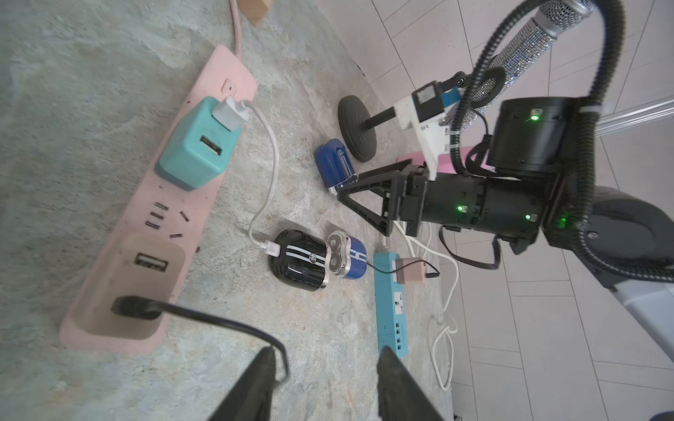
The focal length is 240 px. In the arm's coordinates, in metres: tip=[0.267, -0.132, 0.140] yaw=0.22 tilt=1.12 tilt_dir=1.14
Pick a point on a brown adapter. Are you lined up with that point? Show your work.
Brown adapter: pixel (139, 277)
Going straight down, the gripper lands at: (185, 334)
Gap right in the image ≈ -0.049 m
Gap up in the image ≈ 0.030 m
Image right, in the arm's axes = (cos(yaw), sin(yaw)) = (cos(0.22), sin(0.22)) = (0.976, 0.218)
Image up, in the arm's axes = (-sin(yaw), cos(yaw)) = (-0.218, 0.976)
Move = gap right · image right + gap up · image up = -0.049 · (0.976, 0.218) + 0.030 · (-0.218, 0.976) = (-0.054, 0.019) m
New position = tip + move = (0.267, -0.132) + (-0.054, 0.019) = (0.213, -0.113) m
Distance to move = √((-0.054)² + 0.019²) = 0.057 m
Lined up (within 0.02 m)? 0.057 ≥ 0.02, so no
